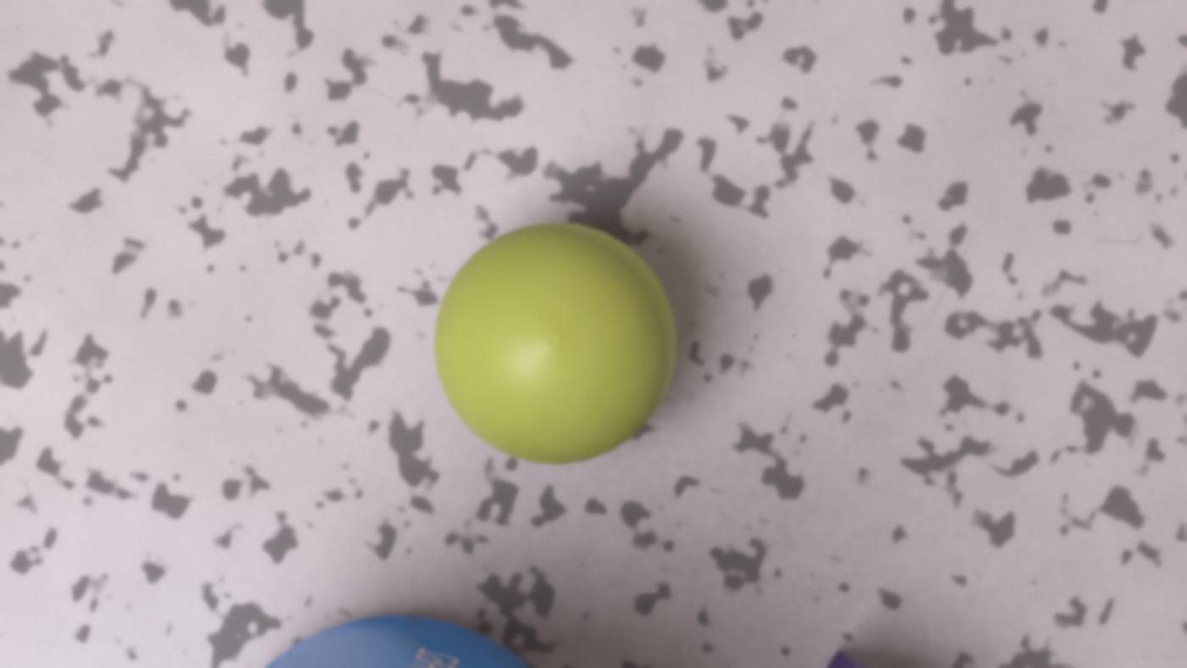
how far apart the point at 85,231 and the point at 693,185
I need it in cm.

11.3 centimetres

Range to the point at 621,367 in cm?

28.2 centimetres

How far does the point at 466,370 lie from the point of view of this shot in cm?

28.5 centimetres

